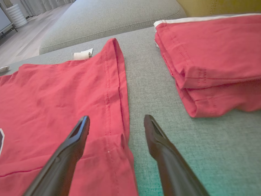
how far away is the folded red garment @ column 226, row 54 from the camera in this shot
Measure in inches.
5.2
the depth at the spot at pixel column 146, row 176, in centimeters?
9.8
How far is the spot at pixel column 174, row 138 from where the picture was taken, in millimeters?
114
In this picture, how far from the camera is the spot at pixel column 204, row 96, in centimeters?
12.3
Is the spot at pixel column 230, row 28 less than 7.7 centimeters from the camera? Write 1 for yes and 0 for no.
0
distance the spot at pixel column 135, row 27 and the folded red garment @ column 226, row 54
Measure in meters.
0.356
